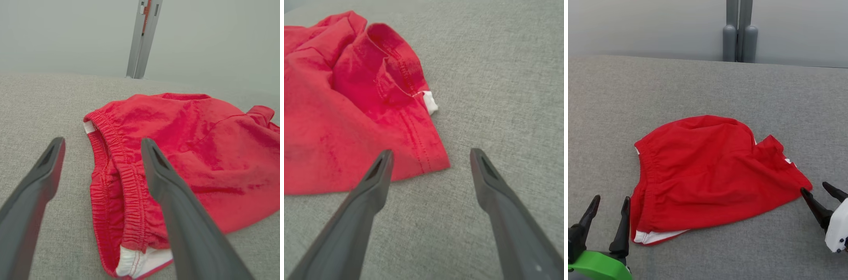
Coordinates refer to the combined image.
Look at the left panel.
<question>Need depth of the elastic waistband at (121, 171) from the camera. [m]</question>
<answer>0.188</answer>
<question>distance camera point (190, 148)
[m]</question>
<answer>0.265</answer>
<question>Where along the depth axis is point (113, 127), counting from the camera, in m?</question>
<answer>0.235</answer>
